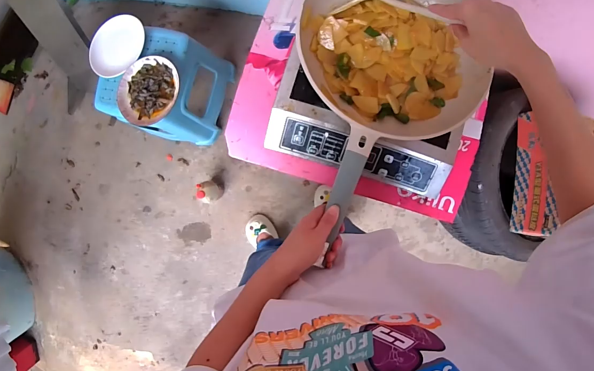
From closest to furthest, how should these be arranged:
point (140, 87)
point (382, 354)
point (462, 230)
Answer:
point (382, 354) → point (140, 87) → point (462, 230)

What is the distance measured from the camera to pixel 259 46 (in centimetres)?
65.2

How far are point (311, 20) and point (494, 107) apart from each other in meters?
0.701

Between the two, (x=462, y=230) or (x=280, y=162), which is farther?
(x=462, y=230)

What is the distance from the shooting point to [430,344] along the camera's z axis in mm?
232

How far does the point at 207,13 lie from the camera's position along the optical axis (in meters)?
1.400

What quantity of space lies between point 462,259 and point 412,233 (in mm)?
313

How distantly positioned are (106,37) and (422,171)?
975 millimetres

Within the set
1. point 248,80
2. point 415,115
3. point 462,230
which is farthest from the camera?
point 462,230

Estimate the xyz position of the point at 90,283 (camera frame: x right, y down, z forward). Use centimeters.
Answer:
(-115.9, 51.5, 150.5)

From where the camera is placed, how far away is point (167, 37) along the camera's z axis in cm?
85.6

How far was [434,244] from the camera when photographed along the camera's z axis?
1408 millimetres

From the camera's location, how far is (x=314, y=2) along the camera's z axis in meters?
0.484

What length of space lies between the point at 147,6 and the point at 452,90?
1.498 metres

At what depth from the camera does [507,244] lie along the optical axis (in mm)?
944

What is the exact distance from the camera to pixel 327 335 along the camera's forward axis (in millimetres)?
286

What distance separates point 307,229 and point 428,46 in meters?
0.376

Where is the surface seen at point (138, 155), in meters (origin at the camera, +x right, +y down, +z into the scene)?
(-0.740, -0.148, 1.407)

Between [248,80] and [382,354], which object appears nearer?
[382,354]

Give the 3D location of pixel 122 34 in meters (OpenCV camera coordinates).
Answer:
(-0.531, -0.461, 0.818)

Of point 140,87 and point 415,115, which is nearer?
point 415,115

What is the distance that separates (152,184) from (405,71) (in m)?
1.228

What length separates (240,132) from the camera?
0.680 meters
